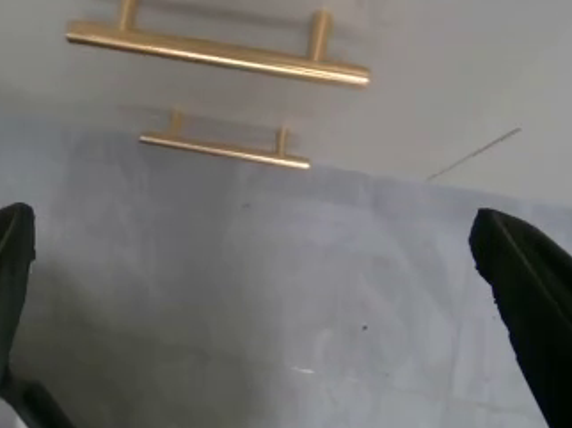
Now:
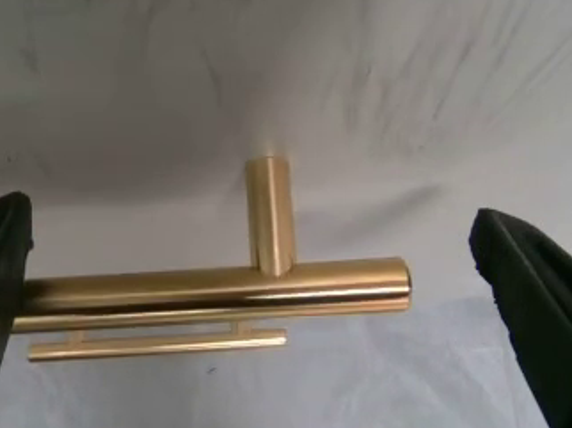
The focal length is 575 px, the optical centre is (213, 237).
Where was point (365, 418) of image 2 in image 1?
[351, 265]
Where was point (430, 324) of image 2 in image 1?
[420, 210]
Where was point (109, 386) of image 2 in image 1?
[170, 199]
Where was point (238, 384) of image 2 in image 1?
[265, 219]
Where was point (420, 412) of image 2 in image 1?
[393, 272]
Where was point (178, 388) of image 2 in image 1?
[220, 212]
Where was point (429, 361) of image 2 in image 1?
[411, 237]
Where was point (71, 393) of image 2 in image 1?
[142, 197]
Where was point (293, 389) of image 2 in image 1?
[305, 233]
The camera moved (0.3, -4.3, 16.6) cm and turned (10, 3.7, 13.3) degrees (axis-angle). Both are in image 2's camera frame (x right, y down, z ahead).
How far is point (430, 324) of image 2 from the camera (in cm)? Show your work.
Same point in image 1: (420, 210)
Lens distortion: small
Without the rotation = (420, 210) rotated by (-10, -3.7, -13.3) degrees = (379, 267)
Parallax in y = 267 − 324 = -57 px
Pixels from centre = 267 − 237 = 30 px
Depth = (focal length × move down − pixels from centre × move ahead) / parallax = (575 × (-4.3) − 30 × 16.6) / (-57) = (-2472.5 − 498) / (-57) = -2970.5 / (-57) = 52.1 cm
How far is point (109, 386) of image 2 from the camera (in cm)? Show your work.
Same point in image 1: (170, 199)
Lens distortion: small
Without the rotation = (170, 199) rotated by (-10, -3.7, -13.3) degrees = (136, 314)
Parallax in y = 314 − 386 = -72 px
Pixels from centre = 314 − 237 = 77 px
Depth = (focal length × move down − pixels from centre × move ahead) / parallax = (575 × (-4.3) − 77 × 16.6) / (-72) = (-2472.5 − 1278.2) / (-72) = -3750.7 / (-72) = 52.1 cm
